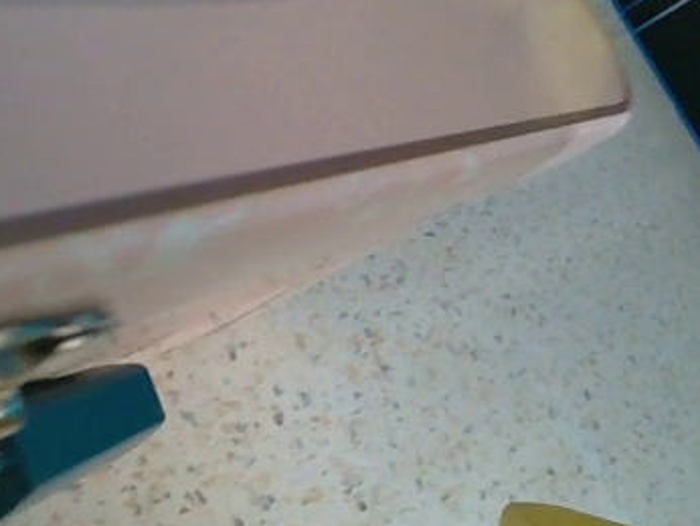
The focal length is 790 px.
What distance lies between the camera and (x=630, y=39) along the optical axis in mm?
562

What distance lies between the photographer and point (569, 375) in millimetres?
270

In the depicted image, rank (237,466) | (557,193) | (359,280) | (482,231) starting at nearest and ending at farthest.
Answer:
(237,466) → (359,280) → (482,231) → (557,193)

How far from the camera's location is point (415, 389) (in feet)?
0.67

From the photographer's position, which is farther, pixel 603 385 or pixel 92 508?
pixel 603 385

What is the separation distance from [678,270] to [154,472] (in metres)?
0.34

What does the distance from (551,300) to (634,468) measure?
0.200 feet

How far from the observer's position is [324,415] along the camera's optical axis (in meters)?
0.17

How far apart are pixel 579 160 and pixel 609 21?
0.720 feet

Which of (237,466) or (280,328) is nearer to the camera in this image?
(237,466)

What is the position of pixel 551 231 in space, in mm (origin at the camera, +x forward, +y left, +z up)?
(313, -75, 12)

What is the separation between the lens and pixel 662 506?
278 mm

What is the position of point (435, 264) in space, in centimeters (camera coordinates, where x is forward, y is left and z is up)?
(23.9, -2.5, 0.0)

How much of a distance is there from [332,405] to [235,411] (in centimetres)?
2.9

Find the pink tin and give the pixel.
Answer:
[92, 71]

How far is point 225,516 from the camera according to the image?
14.3 cm

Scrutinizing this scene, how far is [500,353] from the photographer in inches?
9.62

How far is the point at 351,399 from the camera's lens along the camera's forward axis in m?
0.18

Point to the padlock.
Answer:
[67, 421]
